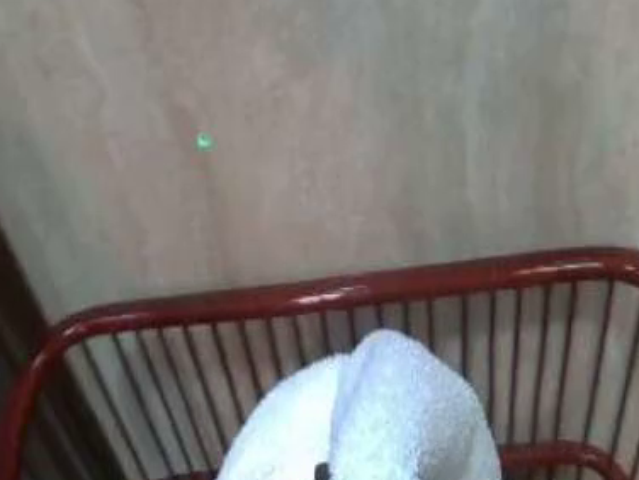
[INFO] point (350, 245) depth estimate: 35.2 cm.
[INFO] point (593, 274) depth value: 30.3 cm.
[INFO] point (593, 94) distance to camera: 29.2 cm.
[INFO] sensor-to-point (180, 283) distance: 38.2 cm.
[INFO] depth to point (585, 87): 29.2 cm.
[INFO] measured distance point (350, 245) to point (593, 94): 15.1 cm.
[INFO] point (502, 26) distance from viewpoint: 28.4 cm.
